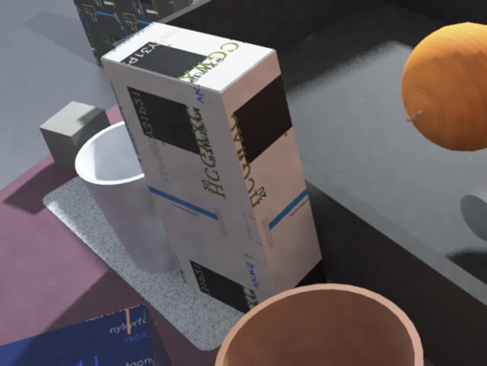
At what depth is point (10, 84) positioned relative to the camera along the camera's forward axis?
2.181 metres

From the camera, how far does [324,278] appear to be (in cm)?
45.7

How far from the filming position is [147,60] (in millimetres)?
388

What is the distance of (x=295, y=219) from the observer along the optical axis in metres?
0.419

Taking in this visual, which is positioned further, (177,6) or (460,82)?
(177,6)

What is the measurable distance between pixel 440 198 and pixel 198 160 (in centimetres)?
18.2

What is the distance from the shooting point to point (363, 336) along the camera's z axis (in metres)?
0.326

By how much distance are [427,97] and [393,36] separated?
0.256m

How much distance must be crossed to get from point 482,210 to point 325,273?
0.093 metres

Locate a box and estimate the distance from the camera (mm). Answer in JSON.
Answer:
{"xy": [218, 161], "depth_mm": 384}

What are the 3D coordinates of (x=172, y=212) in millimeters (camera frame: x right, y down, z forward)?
(-40, 16, 451)

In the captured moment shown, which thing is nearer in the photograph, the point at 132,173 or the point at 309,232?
the point at 309,232

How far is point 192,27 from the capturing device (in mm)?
638

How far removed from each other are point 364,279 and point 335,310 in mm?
110

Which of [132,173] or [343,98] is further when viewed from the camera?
[343,98]

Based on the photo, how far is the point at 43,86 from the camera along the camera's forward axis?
83.71 inches

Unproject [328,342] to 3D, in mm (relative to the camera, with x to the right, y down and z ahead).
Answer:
(35, 67, 335)

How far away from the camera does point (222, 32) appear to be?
0.655 metres
